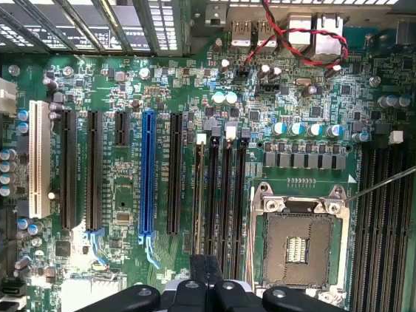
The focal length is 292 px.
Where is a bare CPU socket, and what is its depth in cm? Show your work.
Pixel: (301, 244)
Edge pixels: (265, 248), (329, 252)
Span in pixels = sqrt((329 - 265)**2 + (252 - 248)**2) = 64 px
Real span ~ 4.9 cm
Distance from the camera = focal length * real span / span in pixels = 292 * 4.9 / 64 = 22.4 cm
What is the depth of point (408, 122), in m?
0.213
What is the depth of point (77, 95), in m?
0.218
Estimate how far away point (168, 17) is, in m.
0.157
